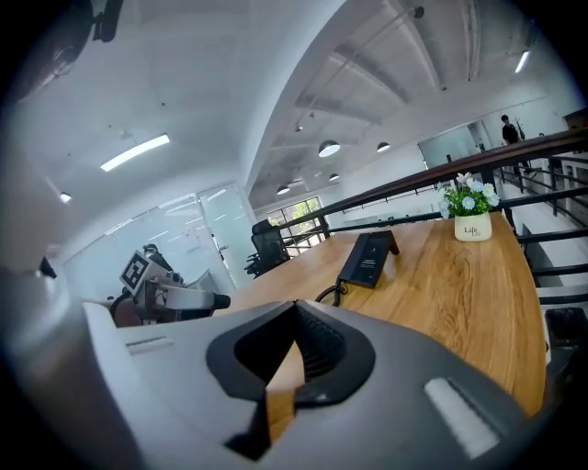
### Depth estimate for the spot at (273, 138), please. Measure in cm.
About 180.8 centimetres

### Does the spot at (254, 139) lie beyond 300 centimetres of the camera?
No

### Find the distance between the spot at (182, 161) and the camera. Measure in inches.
About 97.6 inches

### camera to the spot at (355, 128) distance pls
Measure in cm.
About 359.9 centimetres

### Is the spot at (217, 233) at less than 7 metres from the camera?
Yes

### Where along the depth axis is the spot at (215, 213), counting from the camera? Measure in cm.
About 296.4 centimetres

